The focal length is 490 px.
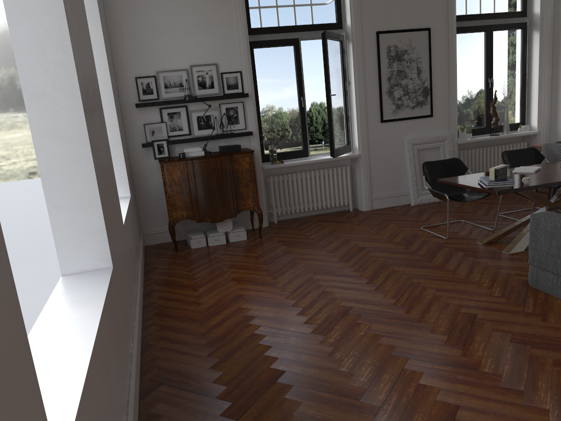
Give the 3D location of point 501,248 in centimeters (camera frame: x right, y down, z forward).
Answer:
(241, 30, 529)

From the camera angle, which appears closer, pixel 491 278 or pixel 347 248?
pixel 491 278

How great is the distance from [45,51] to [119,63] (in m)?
3.94

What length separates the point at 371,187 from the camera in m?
7.63

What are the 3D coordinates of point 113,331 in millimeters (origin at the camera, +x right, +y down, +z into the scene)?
(-889, 587, 2588)

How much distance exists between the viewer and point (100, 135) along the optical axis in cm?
347

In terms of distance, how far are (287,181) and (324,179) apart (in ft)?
1.95

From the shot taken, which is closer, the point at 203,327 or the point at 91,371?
the point at 91,371

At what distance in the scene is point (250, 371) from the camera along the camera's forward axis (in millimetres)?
3322

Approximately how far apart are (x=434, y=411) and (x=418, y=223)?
13.6 feet

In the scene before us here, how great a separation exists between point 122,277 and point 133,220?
2.28 m

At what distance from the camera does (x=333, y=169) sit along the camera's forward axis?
758 cm

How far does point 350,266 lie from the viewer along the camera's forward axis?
520cm

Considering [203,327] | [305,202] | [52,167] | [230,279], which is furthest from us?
[305,202]

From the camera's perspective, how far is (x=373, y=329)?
3754 millimetres

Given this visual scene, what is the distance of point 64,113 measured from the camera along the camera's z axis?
2.75 m

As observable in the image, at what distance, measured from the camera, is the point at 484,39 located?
312 inches

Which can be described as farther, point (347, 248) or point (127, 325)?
point (347, 248)

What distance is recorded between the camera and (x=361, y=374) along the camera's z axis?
10.4 ft

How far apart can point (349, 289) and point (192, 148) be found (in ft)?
9.85

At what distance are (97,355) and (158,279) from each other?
11.3 feet

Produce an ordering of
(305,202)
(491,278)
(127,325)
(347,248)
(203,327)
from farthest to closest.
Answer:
(305,202) → (347,248) → (491,278) → (203,327) → (127,325)

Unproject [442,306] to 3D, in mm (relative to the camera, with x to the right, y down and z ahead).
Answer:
(1340, 708, 4021)
